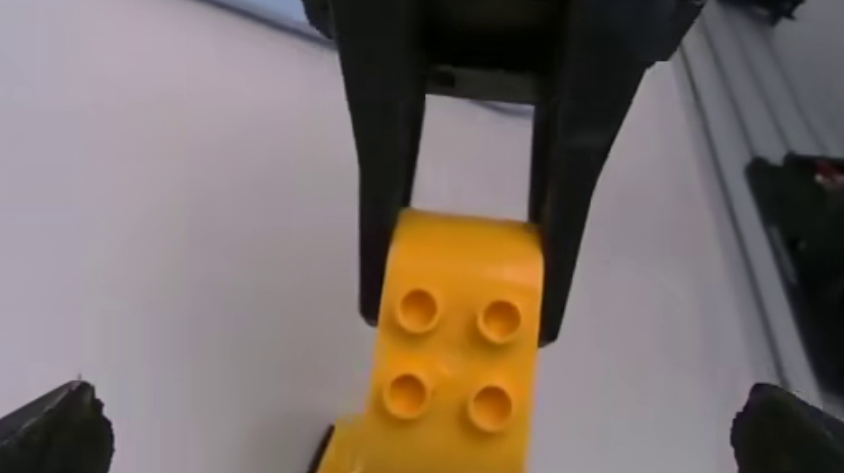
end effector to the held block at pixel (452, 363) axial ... 2.5 centimeters
